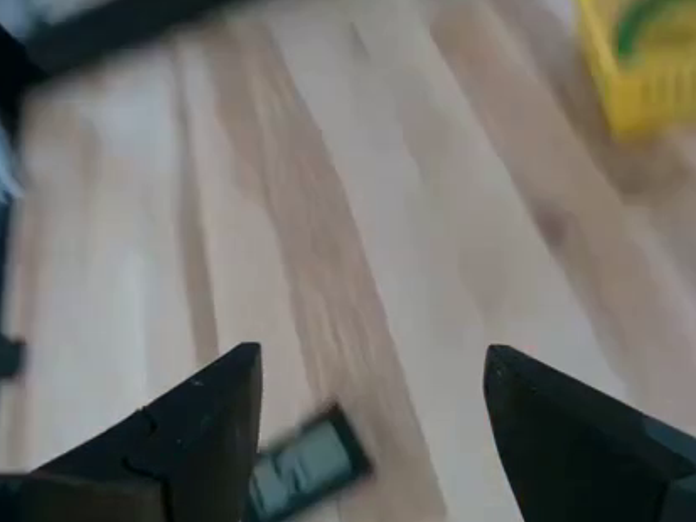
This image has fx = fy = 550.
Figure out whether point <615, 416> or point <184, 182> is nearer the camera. point <615, 416>
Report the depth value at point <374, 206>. around 315mm
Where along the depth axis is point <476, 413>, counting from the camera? around 245mm
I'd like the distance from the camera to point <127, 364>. around 300mm
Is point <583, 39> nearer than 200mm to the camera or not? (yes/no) no
